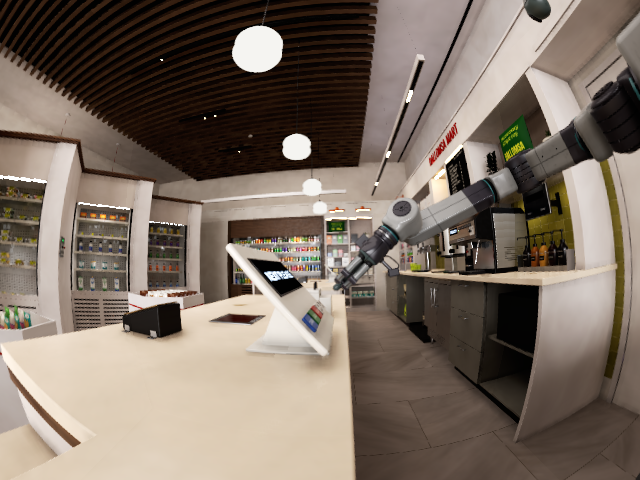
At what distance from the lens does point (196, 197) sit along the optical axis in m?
6.696

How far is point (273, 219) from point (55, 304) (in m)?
4.967

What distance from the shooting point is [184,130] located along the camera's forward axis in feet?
12.964

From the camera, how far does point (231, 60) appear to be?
2.550 m

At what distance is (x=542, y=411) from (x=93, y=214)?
514.5cm

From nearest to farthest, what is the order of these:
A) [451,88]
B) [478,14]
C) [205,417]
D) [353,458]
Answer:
[353,458] → [205,417] → [478,14] → [451,88]

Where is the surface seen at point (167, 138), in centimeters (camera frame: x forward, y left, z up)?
(410.6, 310.5, 206.6)

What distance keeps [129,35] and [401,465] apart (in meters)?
4.457

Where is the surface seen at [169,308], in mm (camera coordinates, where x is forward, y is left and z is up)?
(555, 397, -181)

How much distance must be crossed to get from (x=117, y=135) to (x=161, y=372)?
5836 millimetres

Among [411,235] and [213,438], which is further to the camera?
[411,235]

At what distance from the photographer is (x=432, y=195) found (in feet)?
10.931

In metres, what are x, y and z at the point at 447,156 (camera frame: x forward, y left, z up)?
(2.665, -1.570, 1.028)

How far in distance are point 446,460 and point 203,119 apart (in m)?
5.157

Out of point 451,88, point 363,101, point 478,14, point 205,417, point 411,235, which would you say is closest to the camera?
point 205,417

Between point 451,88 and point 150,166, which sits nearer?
point 451,88

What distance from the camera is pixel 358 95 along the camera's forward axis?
11.408ft

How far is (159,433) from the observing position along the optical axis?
166 millimetres

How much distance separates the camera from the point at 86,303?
8.008 feet

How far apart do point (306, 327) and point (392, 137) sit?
3.232 meters

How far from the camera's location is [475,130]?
1.911 m

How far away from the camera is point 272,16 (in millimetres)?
1866

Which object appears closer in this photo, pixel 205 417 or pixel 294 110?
pixel 205 417
